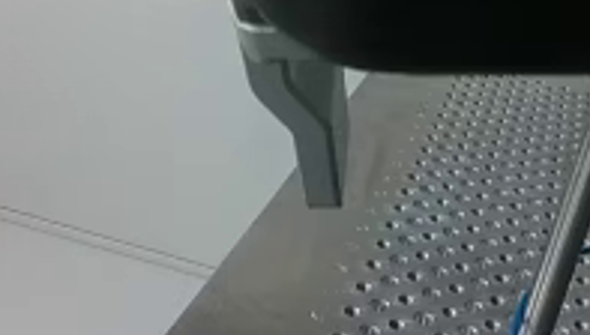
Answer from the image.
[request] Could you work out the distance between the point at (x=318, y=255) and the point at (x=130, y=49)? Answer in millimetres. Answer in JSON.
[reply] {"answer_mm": 1028}
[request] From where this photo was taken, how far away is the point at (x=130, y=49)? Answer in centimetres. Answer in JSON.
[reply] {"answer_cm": 139.8}
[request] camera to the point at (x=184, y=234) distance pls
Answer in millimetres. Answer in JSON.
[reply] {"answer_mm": 1518}
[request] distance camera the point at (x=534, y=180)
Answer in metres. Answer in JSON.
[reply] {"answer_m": 0.534}
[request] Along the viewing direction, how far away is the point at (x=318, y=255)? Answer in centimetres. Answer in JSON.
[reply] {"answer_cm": 42.6}
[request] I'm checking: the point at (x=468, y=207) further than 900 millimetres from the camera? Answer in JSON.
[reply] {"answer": false}
